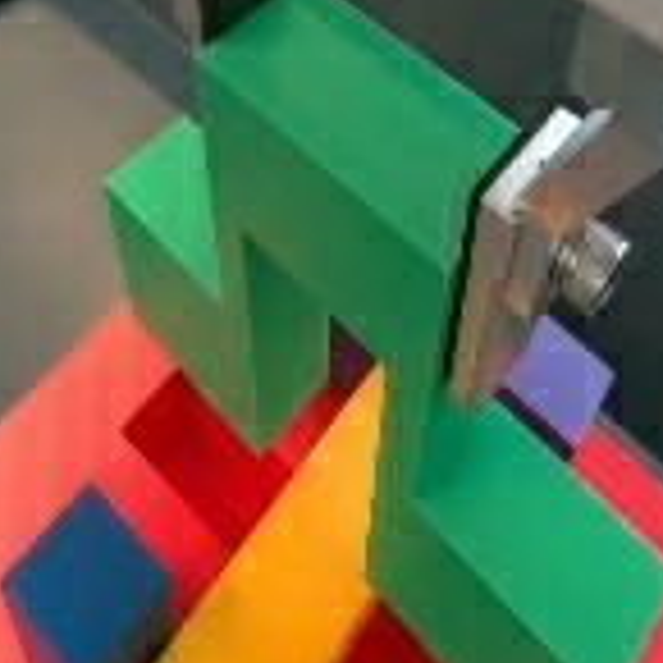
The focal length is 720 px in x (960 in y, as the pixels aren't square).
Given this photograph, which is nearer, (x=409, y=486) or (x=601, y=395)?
(x=409, y=486)

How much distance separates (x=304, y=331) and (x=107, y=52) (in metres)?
0.302

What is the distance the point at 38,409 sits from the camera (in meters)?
0.252

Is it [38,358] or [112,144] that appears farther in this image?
[112,144]

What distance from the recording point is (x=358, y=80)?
130 millimetres

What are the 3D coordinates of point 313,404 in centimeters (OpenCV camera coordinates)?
(-0.7, 2.1, 27.5)

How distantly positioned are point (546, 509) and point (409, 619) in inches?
1.75

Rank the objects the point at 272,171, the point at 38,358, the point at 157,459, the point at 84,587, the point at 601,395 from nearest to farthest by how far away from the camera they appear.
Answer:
the point at 272,171
the point at 84,587
the point at 601,395
the point at 157,459
the point at 38,358

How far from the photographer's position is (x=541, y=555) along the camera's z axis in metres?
0.142

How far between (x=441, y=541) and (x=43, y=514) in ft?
0.490

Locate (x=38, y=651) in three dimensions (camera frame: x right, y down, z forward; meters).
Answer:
(-0.074, 0.061, 0.176)

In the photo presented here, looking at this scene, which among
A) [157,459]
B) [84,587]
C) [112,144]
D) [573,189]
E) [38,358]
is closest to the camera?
[573,189]

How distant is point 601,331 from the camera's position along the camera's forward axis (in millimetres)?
355

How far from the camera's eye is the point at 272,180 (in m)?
0.133

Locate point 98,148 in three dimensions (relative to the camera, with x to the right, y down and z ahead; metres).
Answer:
(-0.128, -0.075, 0.393)

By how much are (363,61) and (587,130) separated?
4.8cm

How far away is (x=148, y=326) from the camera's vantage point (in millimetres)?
218

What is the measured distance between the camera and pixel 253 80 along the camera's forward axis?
130mm

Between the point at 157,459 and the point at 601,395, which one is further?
the point at 157,459

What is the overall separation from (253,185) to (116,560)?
8.4 cm

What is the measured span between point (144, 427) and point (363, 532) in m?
0.096

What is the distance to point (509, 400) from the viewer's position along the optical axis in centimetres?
22.6

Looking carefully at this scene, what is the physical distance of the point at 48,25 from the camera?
434mm
